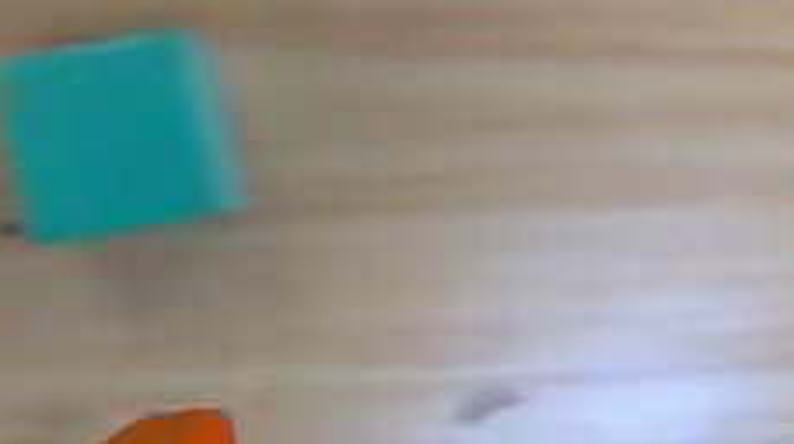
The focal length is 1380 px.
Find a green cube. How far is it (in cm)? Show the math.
Position in the image: (117, 127)
Edge pixels: (13, 156), (225, 113)
Size in pixels = √((225 − 13)² + (156 − 113)²) = 216 px
Actual size ≈ 4.5 cm
Distance from the camera = focal length × actual size / size in pixels = 1380 × 4.5 / 216 = 28.8 cm
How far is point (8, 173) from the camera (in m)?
0.327
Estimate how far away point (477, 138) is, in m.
0.340
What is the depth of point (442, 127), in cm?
33.8
